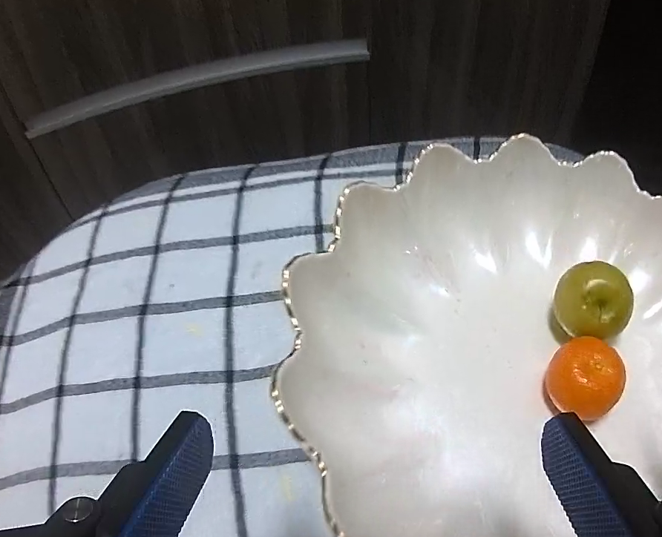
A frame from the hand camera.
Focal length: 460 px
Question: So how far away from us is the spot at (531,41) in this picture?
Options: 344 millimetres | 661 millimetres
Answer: 661 millimetres

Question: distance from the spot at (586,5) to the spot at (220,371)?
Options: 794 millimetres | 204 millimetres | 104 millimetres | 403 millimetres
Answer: 794 millimetres

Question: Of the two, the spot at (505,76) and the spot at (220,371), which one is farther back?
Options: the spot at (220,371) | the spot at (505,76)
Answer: the spot at (505,76)

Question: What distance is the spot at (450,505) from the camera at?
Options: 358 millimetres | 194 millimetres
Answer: 194 millimetres

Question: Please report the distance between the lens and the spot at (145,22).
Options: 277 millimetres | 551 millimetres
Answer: 551 millimetres

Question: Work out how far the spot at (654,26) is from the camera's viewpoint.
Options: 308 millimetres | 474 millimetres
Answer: 474 millimetres

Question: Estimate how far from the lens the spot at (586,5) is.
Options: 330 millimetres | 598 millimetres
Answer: 598 millimetres

